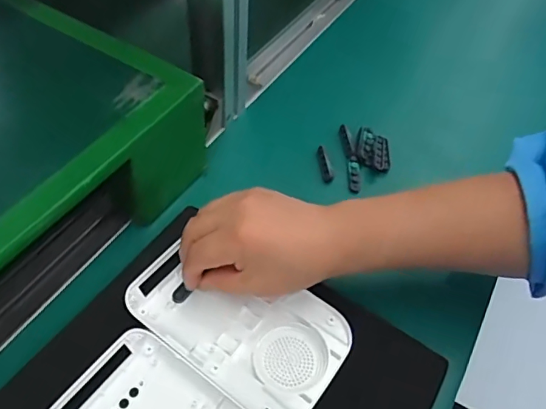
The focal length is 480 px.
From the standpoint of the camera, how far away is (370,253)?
13.36 inches

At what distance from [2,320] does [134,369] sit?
132 mm

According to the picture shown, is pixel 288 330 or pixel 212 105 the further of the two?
pixel 212 105

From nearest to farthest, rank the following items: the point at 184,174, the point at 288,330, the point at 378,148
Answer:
the point at 288,330, the point at 184,174, the point at 378,148

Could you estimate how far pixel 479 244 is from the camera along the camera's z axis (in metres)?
0.335

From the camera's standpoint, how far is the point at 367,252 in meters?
0.339

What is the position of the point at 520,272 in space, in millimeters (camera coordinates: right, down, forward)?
(180, 50, 352)

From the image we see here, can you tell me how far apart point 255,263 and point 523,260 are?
0.625 feet

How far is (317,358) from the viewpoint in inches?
13.68

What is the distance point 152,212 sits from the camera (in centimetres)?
42.4

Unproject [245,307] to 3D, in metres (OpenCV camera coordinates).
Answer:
(-0.021, 0.080, 0.372)

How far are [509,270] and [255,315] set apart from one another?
190 mm

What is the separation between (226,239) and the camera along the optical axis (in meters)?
0.324

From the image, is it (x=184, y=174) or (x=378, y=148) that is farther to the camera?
(x=378, y=148)

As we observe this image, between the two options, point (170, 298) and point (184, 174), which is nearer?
point (170, 298)

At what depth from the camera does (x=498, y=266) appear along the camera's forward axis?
350 mm

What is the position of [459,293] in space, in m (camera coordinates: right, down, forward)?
(0.155, 0.074, 0.401)

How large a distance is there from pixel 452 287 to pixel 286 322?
147 mm

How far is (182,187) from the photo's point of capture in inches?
17.48

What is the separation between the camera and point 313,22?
2.115ft

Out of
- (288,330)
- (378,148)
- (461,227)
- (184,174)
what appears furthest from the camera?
(378,148)

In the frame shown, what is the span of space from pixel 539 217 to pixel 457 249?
0.056 meters

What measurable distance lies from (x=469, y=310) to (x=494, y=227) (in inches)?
3.93
